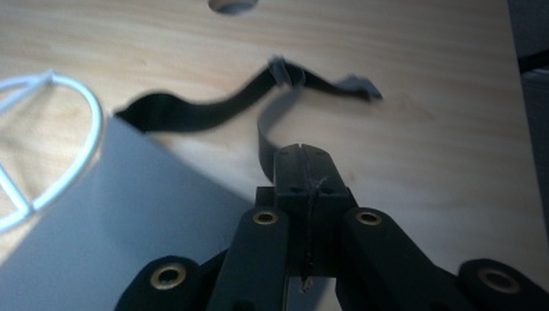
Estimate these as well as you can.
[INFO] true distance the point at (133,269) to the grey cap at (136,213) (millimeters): 32
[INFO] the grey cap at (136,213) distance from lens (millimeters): 180
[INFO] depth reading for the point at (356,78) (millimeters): 235
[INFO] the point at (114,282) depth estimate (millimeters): 163
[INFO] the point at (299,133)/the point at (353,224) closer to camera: point at (353,224)
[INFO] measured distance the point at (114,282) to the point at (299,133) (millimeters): 145
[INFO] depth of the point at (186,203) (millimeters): 183
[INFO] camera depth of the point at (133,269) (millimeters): 166
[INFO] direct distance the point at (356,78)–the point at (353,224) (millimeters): 185
